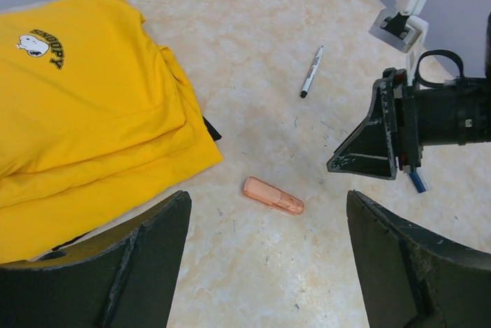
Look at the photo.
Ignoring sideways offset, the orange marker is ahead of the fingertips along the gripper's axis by 13.8 centimeters.
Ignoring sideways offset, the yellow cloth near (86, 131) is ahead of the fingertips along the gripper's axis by 15.3 centimeters.
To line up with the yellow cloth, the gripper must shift left.
